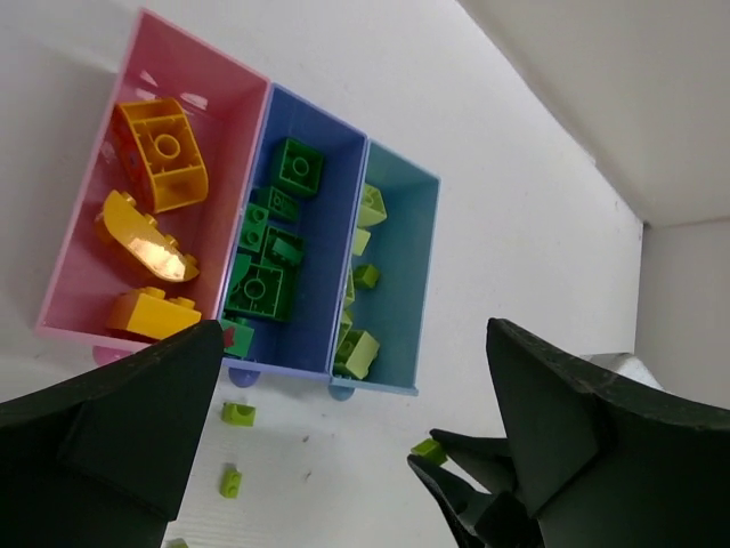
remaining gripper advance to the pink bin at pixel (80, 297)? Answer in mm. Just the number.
69
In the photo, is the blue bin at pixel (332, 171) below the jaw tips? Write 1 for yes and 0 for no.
0
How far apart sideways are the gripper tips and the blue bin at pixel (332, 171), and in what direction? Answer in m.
left 0.02
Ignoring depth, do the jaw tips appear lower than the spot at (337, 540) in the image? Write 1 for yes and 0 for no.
0
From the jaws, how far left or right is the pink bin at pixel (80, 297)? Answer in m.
left 0.16
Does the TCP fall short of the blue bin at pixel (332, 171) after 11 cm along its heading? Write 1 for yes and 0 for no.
1
